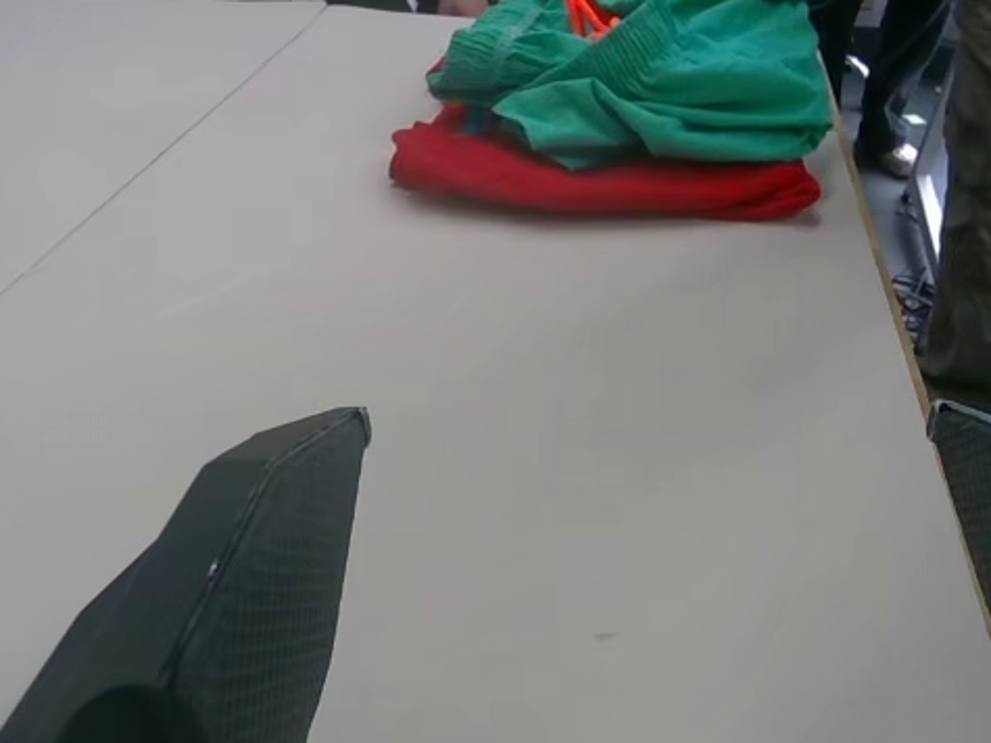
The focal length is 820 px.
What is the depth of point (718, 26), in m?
0.46
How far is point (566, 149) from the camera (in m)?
0.43
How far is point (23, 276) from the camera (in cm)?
37.1
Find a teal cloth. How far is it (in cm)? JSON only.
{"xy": [706, 74], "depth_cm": 42.7}
